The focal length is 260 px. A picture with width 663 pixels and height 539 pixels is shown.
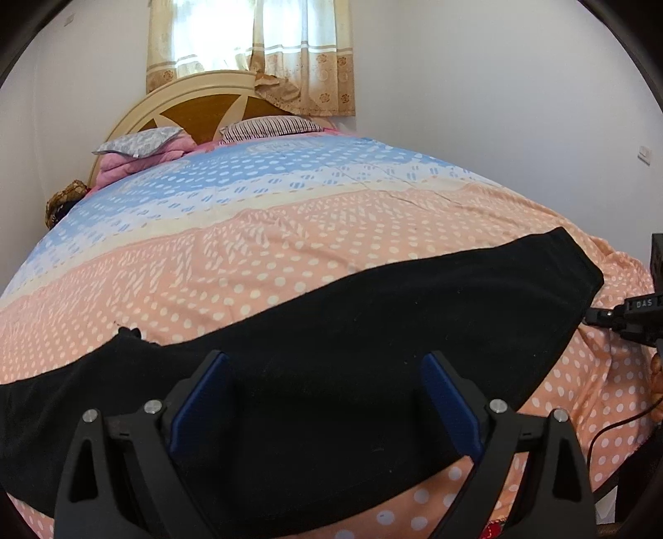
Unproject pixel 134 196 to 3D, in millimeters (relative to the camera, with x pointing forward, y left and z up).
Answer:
(557, 558, 256)

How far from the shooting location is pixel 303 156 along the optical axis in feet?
2.310

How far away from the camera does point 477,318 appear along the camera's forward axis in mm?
184

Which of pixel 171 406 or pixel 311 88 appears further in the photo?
pixel 311 88

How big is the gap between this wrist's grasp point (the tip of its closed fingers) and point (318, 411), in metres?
0.040

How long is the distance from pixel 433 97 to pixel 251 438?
6.050ft

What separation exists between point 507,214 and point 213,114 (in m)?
1.698

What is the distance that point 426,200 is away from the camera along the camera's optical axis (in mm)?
393

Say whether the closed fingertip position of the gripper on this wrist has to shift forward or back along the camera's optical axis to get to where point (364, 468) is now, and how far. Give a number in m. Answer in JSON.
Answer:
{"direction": "back", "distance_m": 0.023}

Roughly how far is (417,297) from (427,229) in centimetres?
13.4

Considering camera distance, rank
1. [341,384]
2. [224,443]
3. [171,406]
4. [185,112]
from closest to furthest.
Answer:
[171,406] → [224,443] → [341,384] → [185,112]

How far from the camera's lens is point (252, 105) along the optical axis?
132.3cm

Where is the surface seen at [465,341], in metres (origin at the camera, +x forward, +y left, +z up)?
(0.166, -0.107, -0.044)

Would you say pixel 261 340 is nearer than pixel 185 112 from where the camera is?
Yes

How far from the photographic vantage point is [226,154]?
33.62 inches

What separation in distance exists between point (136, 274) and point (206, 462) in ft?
0.847

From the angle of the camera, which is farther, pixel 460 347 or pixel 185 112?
pixel 185 112

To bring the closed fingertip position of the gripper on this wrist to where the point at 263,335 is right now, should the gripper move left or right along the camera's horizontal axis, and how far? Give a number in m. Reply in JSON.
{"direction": "left", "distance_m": 0.044}

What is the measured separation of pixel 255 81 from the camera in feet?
4.001

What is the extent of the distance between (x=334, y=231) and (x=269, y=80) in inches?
64.26

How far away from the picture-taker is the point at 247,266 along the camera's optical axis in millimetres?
252

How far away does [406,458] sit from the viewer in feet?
0.360

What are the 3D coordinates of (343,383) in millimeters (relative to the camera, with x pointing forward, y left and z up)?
(145, -12, -61)

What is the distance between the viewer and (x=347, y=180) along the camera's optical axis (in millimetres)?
486

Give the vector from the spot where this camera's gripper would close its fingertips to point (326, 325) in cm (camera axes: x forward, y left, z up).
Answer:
(5.8, -0.2, 0.3)

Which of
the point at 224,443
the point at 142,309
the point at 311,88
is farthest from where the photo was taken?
the point at 311,88

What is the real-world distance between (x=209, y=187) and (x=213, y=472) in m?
0.556
